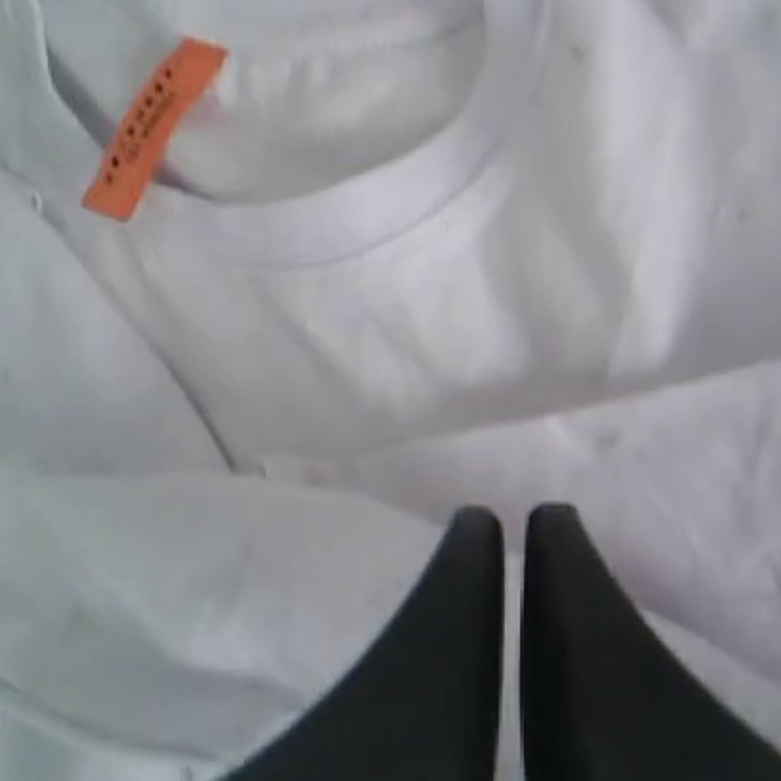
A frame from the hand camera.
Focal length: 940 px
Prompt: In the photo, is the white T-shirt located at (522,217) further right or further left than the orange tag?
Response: right

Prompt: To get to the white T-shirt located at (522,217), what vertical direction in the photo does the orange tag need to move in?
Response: down

